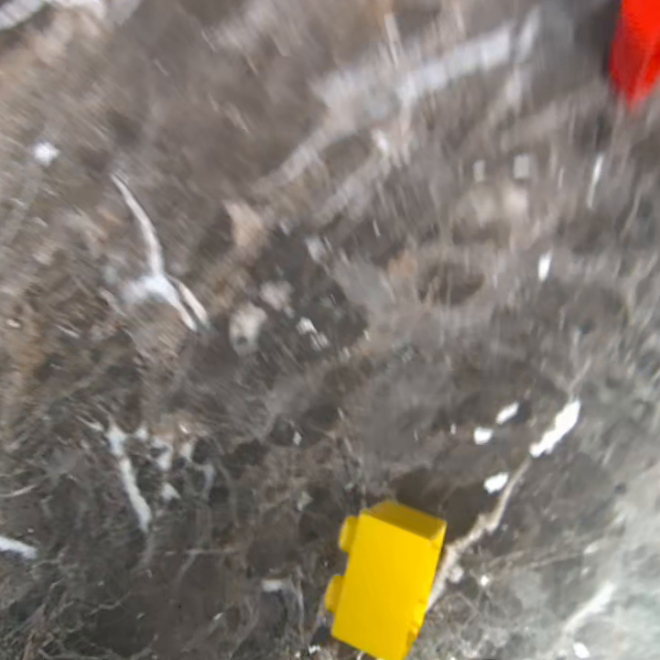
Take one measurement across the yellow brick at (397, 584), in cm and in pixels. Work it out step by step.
True size ≈ 2.3 cm
Edge pixels: (344, 571), (431, 593)
Apparent size = √((431 - 344)² + (593 - 571)²) = 90 px
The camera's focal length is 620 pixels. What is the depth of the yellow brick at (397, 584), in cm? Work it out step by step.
Depth = focal length × true size / apparent size = 620 × 2.3 / 90 = 15.8 cm
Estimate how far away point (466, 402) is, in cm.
18.7
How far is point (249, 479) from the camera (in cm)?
21.3
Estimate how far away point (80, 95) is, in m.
0.263
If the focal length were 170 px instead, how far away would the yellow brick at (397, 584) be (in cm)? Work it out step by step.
Depth = focal length × true size / apparent size = 170 × 2.3 / 90 = 4.3 cm
